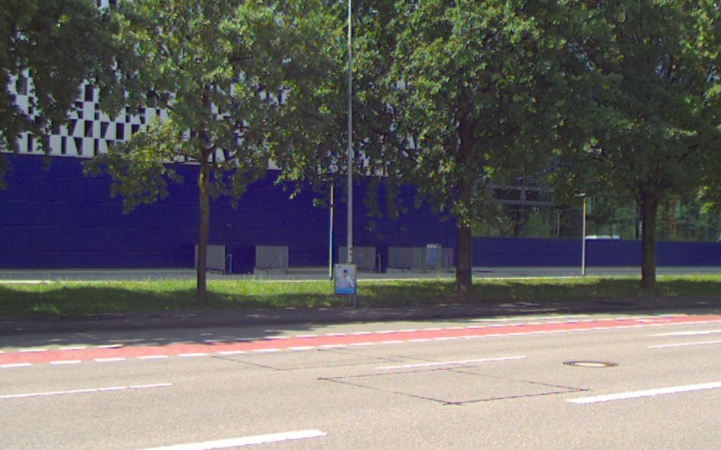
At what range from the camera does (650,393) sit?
898 centimetres

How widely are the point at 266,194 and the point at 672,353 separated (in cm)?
2932

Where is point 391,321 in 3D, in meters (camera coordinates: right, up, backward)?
(0.69, -2.18, -19.45)

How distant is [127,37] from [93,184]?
1793cm

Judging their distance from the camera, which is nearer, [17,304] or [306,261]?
[17,304]

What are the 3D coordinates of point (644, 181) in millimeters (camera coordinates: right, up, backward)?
(11077, 1651, -33441)

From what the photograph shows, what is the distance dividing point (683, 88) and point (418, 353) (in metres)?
22.4

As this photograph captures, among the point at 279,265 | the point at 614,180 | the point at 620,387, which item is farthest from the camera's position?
the point at 279,265

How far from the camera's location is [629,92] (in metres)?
29.8

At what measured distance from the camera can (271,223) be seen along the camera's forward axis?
4073 cm

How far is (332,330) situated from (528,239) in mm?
35796

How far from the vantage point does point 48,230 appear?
113 ft

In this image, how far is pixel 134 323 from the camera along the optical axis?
18429 millimetres

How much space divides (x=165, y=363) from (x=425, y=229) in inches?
1408

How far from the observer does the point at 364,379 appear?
9943 millimetres

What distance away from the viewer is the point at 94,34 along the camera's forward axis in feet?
62.3

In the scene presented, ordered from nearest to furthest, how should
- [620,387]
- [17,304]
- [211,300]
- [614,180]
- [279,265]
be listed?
1. [620,387]
2. [17,304]
3. [211,300]
4. [614,180]
5. [279,265]

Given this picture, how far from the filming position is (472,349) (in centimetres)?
1351

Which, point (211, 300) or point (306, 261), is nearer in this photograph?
point (211, 300)

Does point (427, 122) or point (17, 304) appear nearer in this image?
point (17, 304)

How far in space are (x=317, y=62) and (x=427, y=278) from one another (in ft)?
44.4

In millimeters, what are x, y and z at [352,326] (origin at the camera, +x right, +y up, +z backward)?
(-188, -2113, -17847)

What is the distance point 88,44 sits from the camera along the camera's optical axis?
18.6 metres
